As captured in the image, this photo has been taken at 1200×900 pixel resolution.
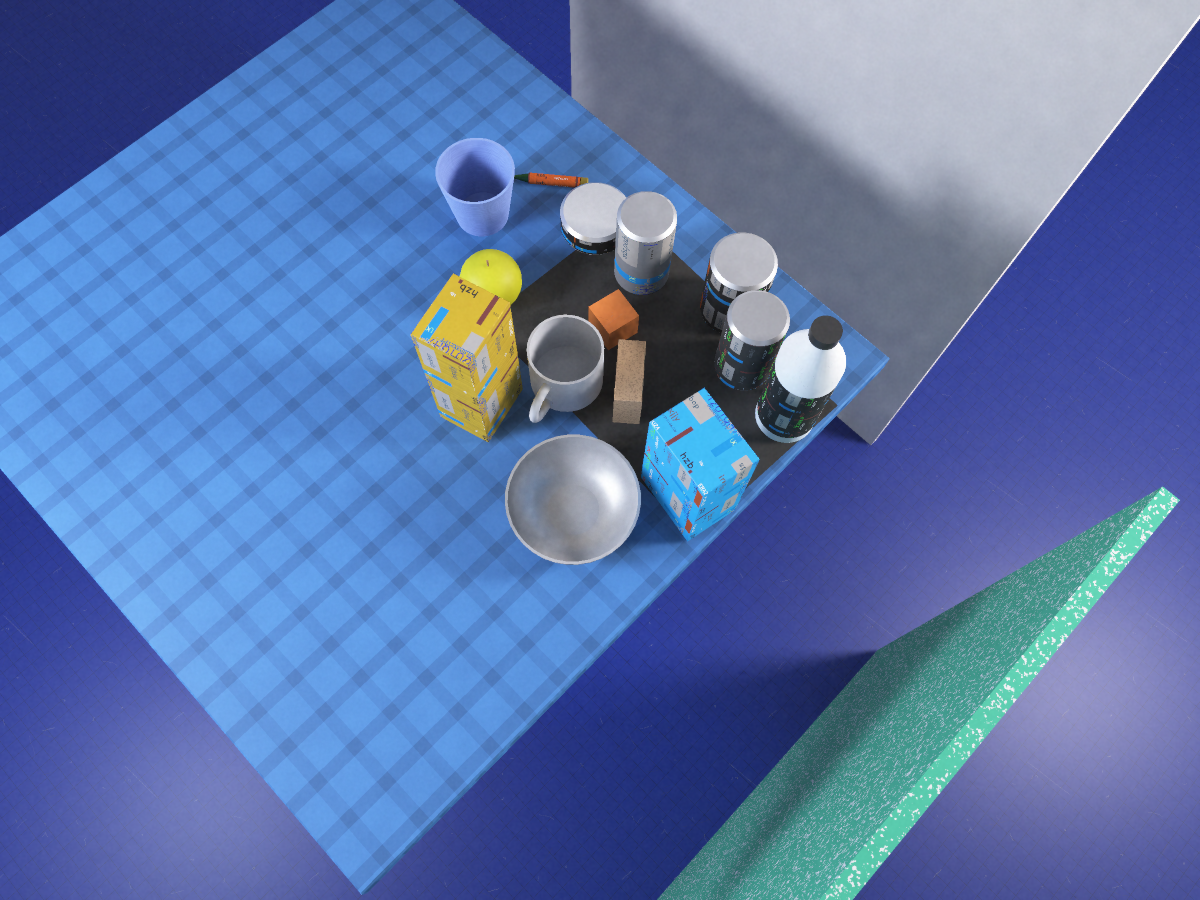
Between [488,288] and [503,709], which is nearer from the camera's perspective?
[503,709]

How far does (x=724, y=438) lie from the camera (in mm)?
937

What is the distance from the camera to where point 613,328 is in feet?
3.66

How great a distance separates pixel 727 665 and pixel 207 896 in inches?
40.66

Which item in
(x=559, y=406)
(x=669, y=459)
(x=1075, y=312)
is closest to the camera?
(x=669, y=459)

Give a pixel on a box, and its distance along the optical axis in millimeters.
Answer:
[696, 463], 928 millimeters

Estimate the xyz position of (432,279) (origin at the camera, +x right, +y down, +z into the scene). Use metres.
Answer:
(-0.201, -0.205, 1.182)

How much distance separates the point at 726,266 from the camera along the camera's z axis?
1.07 m

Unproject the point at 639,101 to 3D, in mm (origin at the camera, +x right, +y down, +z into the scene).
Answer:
(73, -641, 1812)

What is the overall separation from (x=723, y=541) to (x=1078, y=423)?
0.81 metres

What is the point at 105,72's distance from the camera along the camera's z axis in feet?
7.84

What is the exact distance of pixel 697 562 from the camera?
1983 mm

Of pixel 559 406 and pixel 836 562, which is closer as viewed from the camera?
pixel 559 406

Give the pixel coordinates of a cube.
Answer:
(613, 318)

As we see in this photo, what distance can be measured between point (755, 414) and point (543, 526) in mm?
274

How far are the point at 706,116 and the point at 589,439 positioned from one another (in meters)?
0.86

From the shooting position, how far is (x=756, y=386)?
1.13m

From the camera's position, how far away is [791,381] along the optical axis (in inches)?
38.50

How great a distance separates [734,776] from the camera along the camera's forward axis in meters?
1.84
